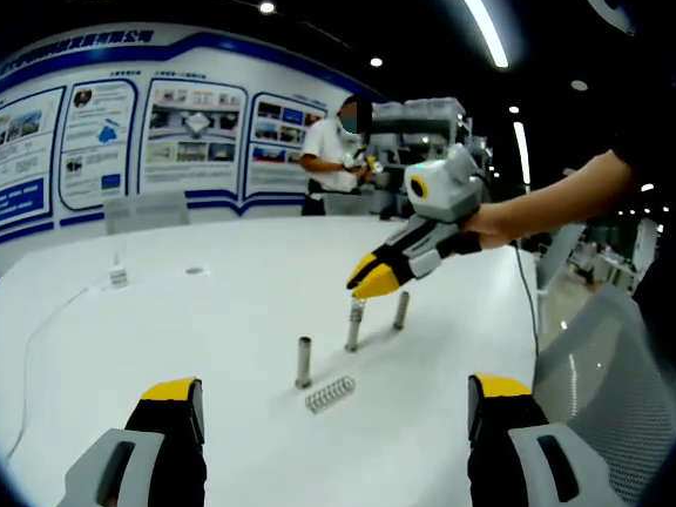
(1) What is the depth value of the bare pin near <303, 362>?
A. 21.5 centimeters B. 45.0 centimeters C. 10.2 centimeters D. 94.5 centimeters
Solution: A
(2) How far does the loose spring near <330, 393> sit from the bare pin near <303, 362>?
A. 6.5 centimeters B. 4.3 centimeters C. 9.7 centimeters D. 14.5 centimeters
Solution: B
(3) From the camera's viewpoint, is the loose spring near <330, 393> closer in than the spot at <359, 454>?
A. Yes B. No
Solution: B
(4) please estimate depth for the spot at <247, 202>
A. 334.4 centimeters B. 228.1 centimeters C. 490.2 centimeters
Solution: B
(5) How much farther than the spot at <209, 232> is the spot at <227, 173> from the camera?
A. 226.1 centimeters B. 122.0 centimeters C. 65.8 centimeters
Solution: B
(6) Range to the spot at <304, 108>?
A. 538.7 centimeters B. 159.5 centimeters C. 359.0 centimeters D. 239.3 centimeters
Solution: D
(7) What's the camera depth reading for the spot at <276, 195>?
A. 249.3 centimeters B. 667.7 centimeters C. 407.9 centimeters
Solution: A
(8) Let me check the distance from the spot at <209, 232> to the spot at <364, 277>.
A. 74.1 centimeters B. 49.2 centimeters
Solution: A
